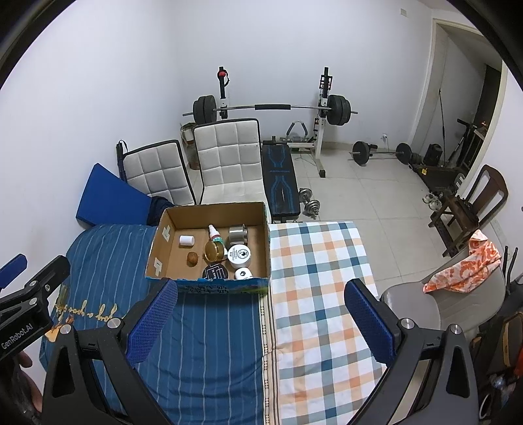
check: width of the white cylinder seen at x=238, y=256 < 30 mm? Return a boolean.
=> False
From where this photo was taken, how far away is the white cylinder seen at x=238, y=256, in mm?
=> 558
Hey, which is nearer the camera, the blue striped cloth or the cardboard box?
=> blue striped cloth
